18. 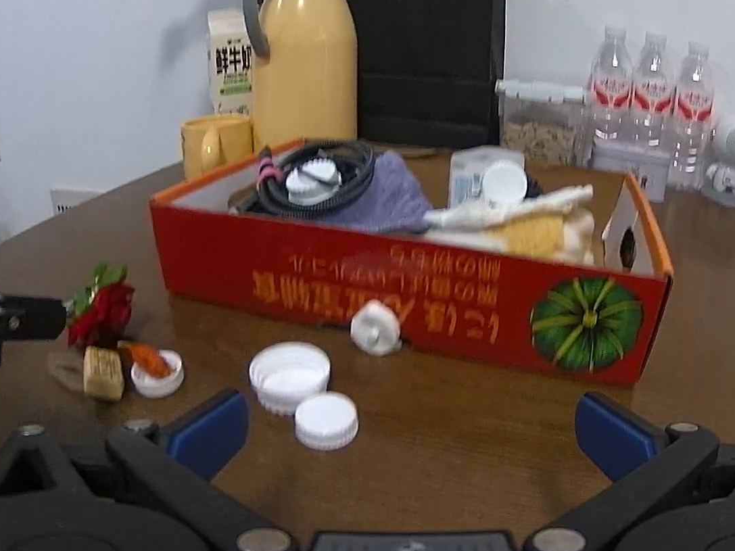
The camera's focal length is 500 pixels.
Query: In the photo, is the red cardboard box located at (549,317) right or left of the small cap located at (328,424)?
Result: right
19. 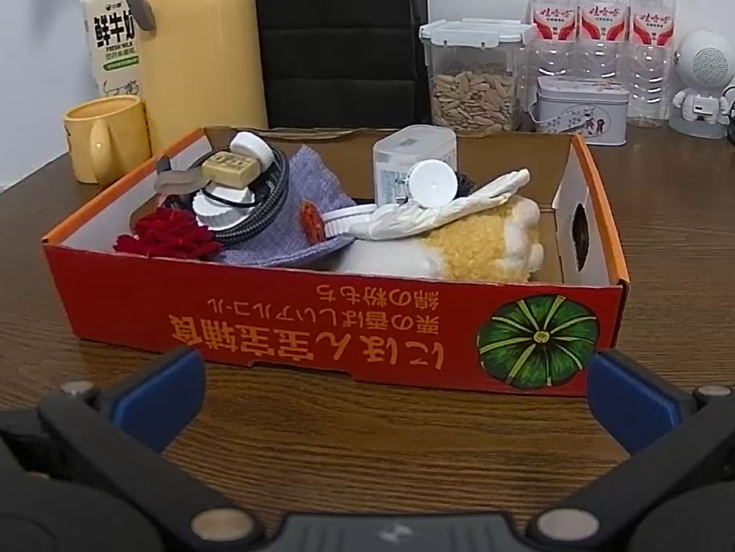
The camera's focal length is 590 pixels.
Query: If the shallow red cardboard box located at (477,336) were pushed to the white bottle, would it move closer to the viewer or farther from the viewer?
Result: farther
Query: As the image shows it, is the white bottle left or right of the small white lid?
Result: right
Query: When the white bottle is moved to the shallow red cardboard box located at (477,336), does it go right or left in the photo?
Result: left
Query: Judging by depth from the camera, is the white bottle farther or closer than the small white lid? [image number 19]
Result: farther
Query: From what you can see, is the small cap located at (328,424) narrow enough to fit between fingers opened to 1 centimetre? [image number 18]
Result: no
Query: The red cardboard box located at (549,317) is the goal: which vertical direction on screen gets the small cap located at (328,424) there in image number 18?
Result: up
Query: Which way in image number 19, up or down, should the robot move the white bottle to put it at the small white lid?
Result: down
